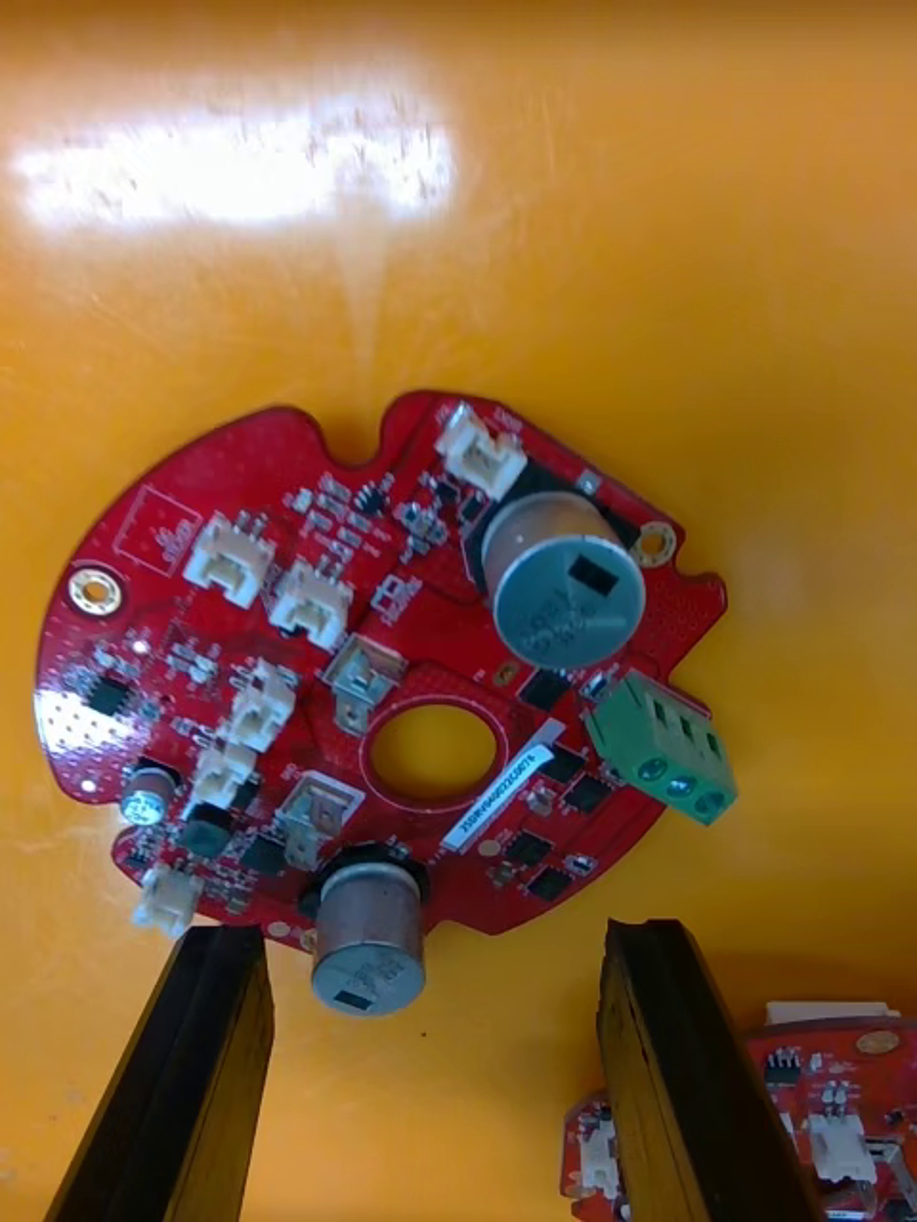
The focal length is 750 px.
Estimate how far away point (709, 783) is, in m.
0.10
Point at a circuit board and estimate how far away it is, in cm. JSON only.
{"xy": [291, 596], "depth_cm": 8.6}
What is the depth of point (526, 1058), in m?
0.14
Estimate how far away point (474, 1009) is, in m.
0.14
